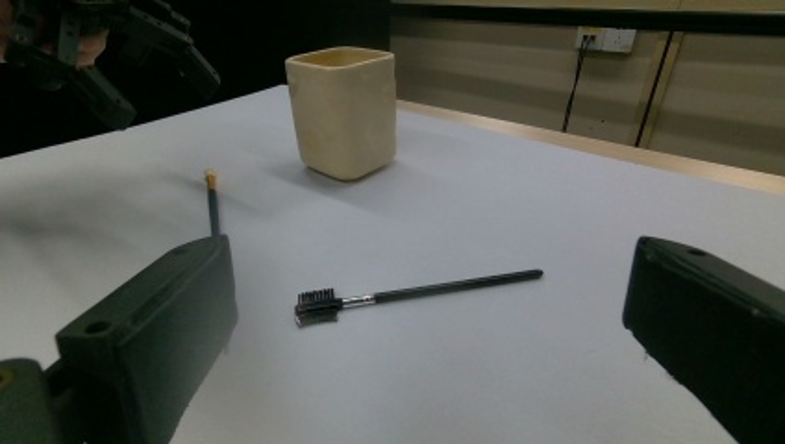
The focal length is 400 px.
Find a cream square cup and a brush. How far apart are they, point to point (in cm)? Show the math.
Cream square cup: pixel (339, 78), depth ≈ 33.8 cm
Brush: pixel (317, 309), depth ≈ 24.6 cm
Difference across the image ≈ 17.5 cm
Depth difference = 33.8 - 24.6 = 9.2 cm
Total distance = sqrt(difference across the image^2 + depth difference^2) = sqrt(17.5^2 + 9.2^2) = 19.8 cm
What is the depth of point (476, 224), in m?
0.33
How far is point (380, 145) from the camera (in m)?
0.40
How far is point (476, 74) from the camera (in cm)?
155.4
